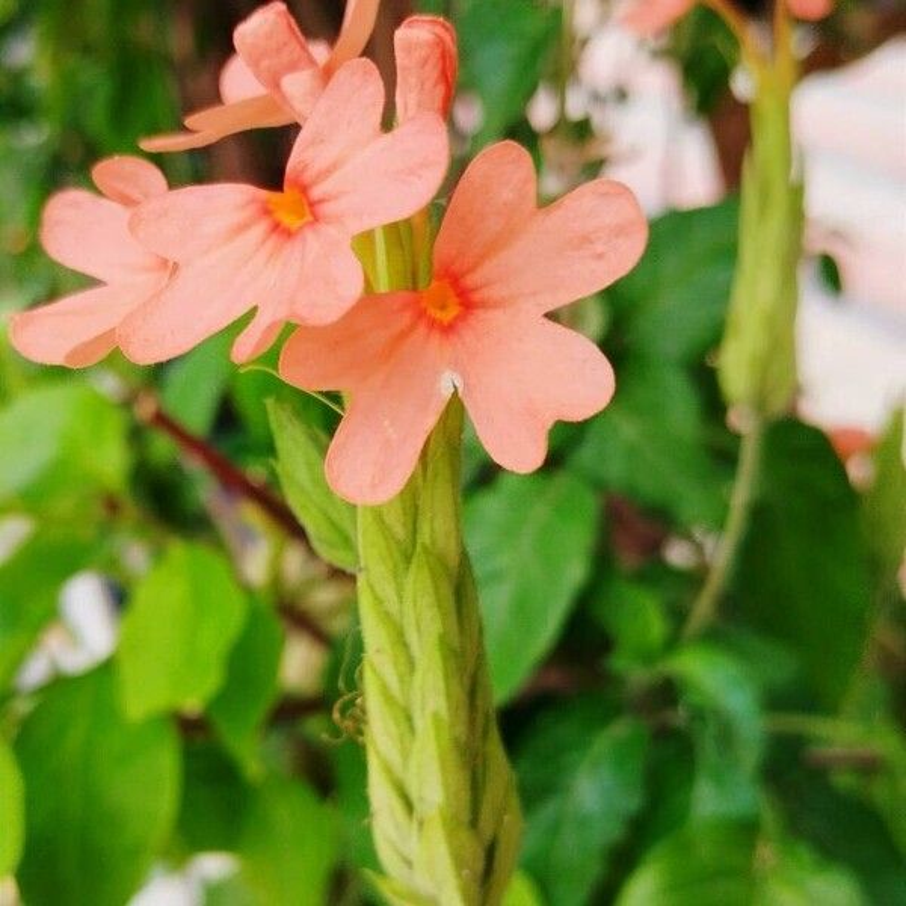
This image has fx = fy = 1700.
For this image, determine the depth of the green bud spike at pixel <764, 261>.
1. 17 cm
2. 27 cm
2
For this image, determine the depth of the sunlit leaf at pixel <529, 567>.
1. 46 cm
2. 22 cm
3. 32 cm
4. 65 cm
3
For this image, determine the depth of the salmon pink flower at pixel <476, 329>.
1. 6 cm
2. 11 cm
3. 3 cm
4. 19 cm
4
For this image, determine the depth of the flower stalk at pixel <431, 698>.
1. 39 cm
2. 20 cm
2
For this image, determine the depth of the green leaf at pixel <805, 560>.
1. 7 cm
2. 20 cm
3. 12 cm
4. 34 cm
4
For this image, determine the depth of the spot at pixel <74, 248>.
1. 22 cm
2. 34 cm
1
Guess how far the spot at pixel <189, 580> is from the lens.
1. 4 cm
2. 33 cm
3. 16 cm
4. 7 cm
2
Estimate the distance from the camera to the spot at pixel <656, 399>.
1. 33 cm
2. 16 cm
1
